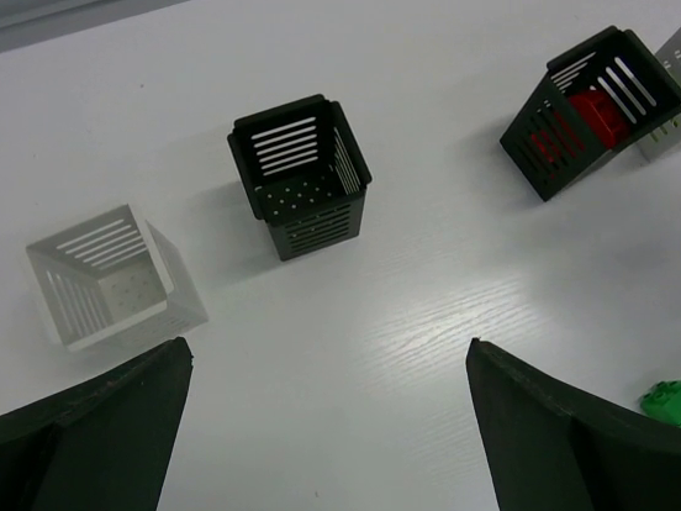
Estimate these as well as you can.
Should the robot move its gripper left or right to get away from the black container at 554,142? Left
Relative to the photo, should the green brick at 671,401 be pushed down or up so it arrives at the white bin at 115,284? Up
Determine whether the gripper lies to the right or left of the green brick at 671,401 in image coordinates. Left
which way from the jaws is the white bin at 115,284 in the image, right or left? Left
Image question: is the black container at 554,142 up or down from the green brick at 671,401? Up
